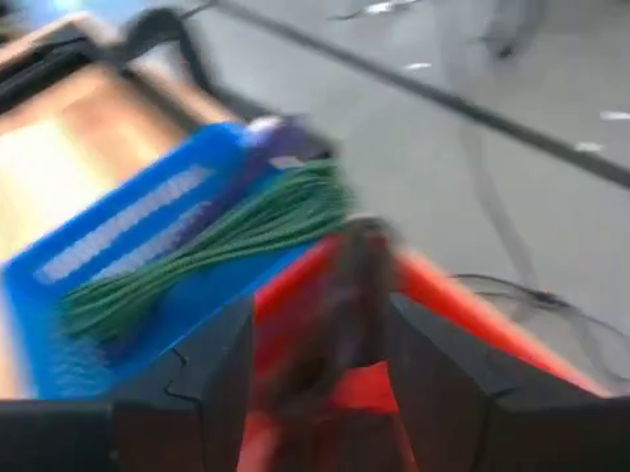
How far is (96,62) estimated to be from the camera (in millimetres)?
450

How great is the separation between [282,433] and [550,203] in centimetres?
131.5

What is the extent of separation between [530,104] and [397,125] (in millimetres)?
459

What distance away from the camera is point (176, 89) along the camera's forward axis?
368 mm

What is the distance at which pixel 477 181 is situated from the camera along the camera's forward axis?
54.53 inches

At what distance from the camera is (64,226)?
0.221 metres

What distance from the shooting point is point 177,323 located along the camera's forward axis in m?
0.227

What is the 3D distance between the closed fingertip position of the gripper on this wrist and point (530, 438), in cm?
5.9

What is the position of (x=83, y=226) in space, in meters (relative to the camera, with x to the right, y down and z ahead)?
(-0.129, -0.005, 0.226)

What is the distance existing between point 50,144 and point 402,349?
404mm

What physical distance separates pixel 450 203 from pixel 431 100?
1.710 feet

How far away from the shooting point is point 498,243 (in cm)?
123.9

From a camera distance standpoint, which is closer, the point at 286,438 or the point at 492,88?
the point at 286,438

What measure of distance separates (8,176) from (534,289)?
1162 mm

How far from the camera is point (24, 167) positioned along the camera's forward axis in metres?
0.364

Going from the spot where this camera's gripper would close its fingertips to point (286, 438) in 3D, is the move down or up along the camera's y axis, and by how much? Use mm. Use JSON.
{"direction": "down", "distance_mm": 69}

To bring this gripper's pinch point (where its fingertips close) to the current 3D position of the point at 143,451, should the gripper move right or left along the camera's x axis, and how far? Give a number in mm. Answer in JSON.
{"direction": "left", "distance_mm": 18}

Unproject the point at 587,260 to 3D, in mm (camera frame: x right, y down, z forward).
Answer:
(708, 64, 1163)

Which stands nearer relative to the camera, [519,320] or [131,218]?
[131,218]

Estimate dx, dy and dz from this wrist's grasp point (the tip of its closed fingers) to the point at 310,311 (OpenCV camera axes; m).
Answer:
(-0.004, 0.014, 0.079)

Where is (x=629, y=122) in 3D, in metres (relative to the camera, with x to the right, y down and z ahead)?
(0.991, -0.359, 1.423)

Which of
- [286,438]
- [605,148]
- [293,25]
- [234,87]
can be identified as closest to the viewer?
[286,438]

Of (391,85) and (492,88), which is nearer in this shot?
(492,88)

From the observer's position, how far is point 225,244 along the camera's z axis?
0.193 meters

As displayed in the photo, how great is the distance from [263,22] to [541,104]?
1487 millimetres

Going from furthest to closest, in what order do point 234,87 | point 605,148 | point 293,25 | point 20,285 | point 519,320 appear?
point 293,25, point 234,87, point 605,148, point 519,320, point 20,285

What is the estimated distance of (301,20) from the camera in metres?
2.236
